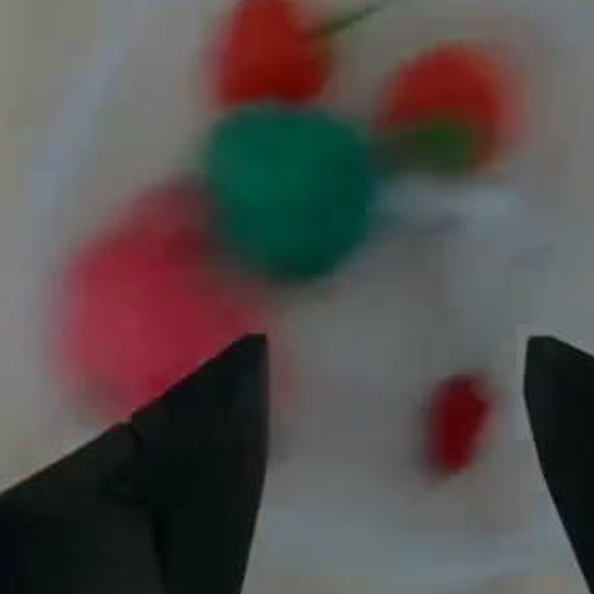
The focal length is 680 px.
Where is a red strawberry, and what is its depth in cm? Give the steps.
Location: (461, 398)
Edges: (438, 471), (471, 373)
Size in pixels = √((471 − 438)² + (471 − 373)²) = 103 px
Actual size ≈ 3.1 cm
Distance from the camera = focal length × actual size / size in pixels = 680 × 3.1 / 103 = 20.5 cm
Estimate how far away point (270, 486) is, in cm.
19.9
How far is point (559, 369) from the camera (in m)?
0.09
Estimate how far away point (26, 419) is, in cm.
20.1
